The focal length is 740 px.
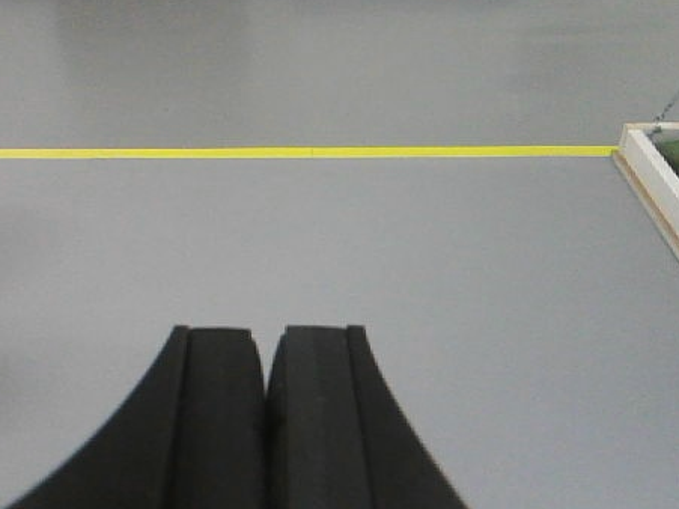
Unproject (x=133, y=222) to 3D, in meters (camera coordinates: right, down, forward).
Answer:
(-0.472, -0.073, 1.674)

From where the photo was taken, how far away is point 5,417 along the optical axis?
122.6 cm

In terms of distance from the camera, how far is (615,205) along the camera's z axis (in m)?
1.736

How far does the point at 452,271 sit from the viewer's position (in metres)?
1.539

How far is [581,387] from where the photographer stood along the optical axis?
4.269 feet

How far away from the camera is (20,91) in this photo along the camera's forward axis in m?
2.253

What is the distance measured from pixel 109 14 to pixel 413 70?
4.216ft

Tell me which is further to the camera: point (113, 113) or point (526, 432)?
point (113, 113)

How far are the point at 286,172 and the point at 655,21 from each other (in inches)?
62.30

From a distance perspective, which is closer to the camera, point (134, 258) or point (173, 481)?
point (173, 481)

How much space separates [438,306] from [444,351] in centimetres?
12.1

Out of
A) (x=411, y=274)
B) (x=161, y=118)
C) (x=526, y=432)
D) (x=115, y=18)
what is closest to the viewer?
(x=526, y=432)

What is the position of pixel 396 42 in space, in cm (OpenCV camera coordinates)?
(19.7, -72.5, 252.6)

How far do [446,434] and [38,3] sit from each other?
2584 millimetres

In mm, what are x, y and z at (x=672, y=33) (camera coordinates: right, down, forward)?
(1104, -740, 2556)

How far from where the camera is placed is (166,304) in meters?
1.450

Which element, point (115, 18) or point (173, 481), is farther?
point (115, 18)

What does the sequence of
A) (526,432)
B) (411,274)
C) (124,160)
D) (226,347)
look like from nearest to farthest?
(226,347)
(526,432)
(411,274)
(124,160)

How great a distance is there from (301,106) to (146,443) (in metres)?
2.103

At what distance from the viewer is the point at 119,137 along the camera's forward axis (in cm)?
200.3

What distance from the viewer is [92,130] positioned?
6.686ft

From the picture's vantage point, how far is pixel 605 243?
1619mm

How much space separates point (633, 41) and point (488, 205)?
45.59 inches
